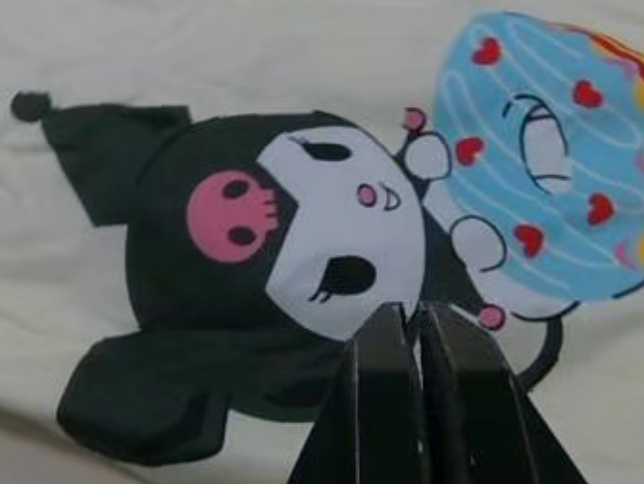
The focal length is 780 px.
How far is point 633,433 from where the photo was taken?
0.30 meters

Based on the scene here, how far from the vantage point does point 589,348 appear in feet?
1.00

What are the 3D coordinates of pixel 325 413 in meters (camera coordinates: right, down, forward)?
(0.000, 0.018, 0.085)

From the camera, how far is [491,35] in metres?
0.35

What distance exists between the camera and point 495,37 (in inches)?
13.93

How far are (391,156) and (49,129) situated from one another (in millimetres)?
148

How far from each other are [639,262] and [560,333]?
45 millimetres

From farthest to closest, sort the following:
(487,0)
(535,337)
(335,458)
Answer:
(487,0)
(535,337)
(335,458)

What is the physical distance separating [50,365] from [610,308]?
22.1 centimetres

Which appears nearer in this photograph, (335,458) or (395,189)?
(335,458)

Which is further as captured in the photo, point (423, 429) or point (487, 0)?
point (487, 0)

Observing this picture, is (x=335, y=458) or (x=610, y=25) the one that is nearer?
(x=335, y=458)

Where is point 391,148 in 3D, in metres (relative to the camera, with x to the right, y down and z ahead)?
(0.029, -0.038, 0.333)

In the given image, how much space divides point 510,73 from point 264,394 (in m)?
0.17

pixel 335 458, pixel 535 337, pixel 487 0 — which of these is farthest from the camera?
pixel 487 0

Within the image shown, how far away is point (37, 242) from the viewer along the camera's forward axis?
1.081ft

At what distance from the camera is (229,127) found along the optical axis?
13.41 inches

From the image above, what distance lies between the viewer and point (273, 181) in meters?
0.33

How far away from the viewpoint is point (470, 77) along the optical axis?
346mm

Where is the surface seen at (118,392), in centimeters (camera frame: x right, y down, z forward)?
(-7.8, 5.9, 31.1)

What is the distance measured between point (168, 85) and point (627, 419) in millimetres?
234

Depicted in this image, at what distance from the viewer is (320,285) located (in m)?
0.31

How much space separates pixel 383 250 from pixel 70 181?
0.14 metres
